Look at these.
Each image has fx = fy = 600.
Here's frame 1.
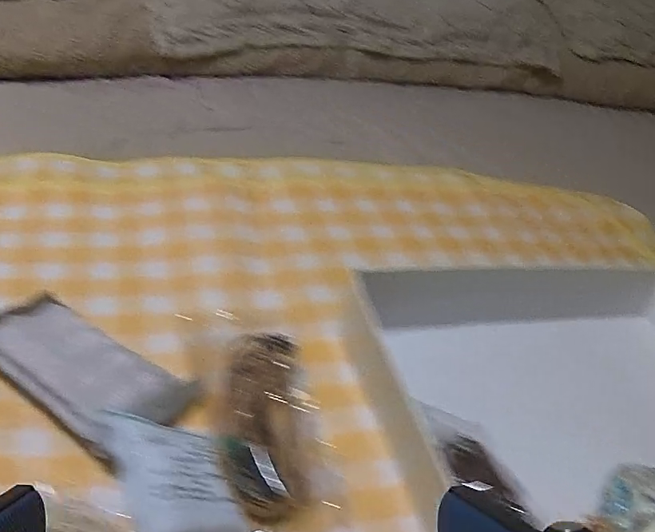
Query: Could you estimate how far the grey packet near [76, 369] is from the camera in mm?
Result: Approx. 311 mm.
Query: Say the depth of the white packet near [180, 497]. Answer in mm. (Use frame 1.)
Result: Approx. 243 mm.
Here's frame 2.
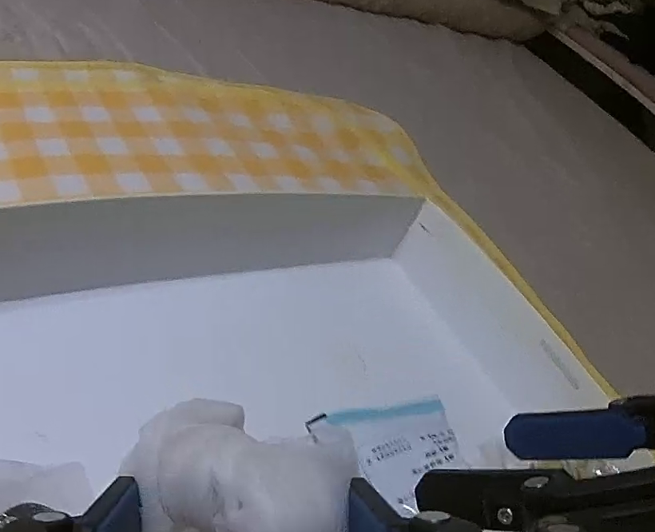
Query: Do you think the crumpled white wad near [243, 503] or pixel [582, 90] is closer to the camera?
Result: The crumpled white wad near [243, 503].
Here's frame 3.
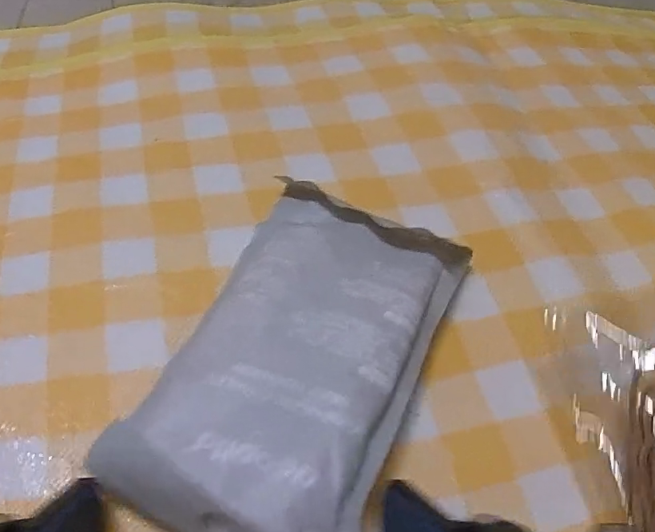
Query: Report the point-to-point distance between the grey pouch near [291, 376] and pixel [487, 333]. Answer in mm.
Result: Approx. 79 mm.
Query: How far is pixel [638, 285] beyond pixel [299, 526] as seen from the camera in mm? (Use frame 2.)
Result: Approx. 472 mm.
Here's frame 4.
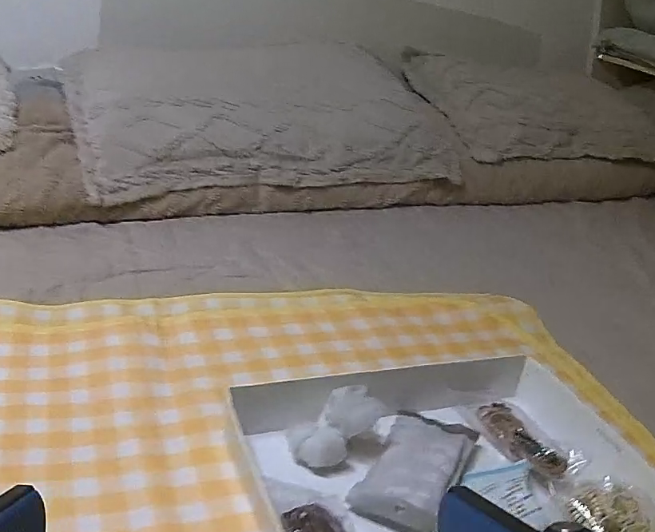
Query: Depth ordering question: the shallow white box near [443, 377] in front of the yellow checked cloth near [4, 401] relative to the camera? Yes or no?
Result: No.
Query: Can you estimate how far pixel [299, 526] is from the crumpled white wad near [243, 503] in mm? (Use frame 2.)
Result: Approx. 14 mm.
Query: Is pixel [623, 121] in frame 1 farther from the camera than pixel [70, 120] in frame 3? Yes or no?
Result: Yes.
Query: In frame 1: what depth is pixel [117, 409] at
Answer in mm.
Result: Approx. 295 mm.
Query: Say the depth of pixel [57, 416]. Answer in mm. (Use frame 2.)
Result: Approx. 199 mm.
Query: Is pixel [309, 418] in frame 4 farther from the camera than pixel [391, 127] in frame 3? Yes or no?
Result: Yes.
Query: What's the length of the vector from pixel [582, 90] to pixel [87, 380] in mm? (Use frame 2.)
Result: Approx. 1408 mm.
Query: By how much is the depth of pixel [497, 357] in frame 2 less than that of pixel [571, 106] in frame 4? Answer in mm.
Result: 1006 mm.
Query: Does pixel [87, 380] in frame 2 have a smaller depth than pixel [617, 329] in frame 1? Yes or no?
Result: Yes.
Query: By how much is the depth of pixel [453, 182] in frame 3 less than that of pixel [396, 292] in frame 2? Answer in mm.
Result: 109 mm.
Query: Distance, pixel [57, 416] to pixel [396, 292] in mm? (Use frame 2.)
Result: Approx. 220 mm.
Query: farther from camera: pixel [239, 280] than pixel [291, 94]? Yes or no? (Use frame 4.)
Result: No.
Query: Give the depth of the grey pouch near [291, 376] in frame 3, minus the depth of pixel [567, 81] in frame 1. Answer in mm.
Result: -846 mm.
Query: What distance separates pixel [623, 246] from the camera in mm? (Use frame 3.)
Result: Approx. 236 mm.
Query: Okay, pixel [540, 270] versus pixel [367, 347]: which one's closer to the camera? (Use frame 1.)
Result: Pixel [367, 347].
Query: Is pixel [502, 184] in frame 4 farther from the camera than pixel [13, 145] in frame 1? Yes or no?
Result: Yes.
